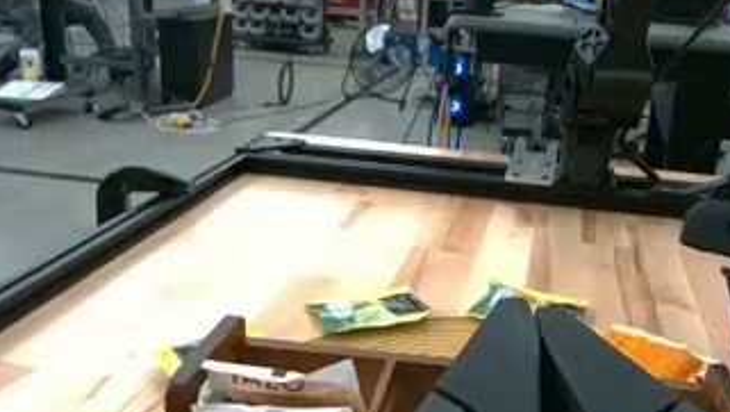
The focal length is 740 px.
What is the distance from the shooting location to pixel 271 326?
55.6 centimetres

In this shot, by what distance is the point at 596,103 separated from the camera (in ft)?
2.406

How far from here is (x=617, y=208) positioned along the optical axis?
805 millimetres

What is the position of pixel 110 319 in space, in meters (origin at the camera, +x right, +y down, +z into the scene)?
(-0.179, 0.082, 0.559)

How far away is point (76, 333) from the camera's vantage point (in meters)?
0.541

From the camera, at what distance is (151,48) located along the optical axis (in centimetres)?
398.4

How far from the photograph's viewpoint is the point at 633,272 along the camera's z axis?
63.5 centimetres

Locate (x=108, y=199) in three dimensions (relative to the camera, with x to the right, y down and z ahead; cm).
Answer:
(-25.4, -0.7, 78.8)

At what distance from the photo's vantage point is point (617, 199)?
81.5cm

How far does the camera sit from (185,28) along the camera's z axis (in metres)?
3.920

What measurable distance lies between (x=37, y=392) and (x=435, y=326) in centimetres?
26.4

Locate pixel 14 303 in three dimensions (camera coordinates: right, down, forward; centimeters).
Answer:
(-24.6, 7.0, 56.6)

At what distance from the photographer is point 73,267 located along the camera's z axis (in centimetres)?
62.6
